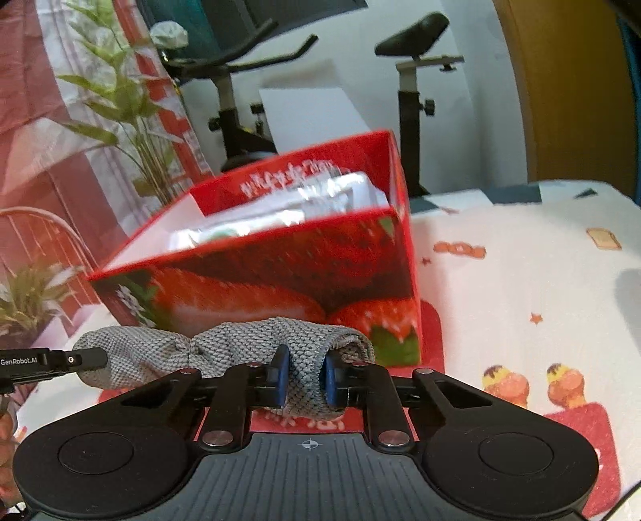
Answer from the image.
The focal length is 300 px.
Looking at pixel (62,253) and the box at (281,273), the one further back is pixel (62,253).
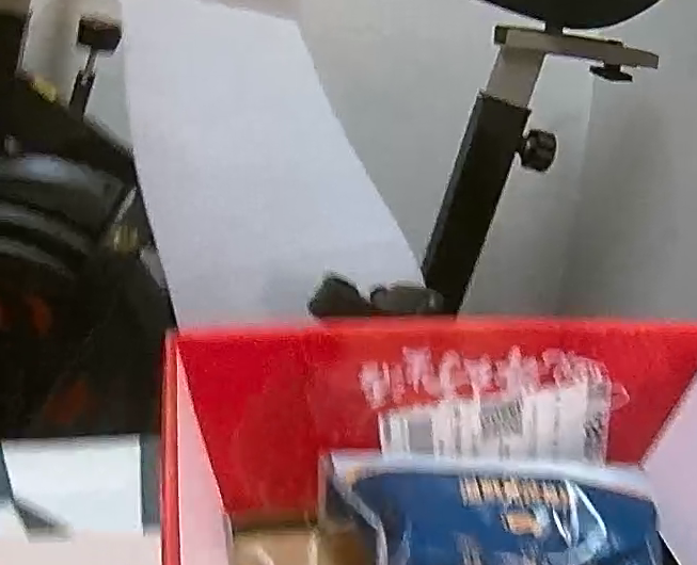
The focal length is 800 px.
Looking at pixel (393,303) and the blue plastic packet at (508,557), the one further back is pixel (393,303).
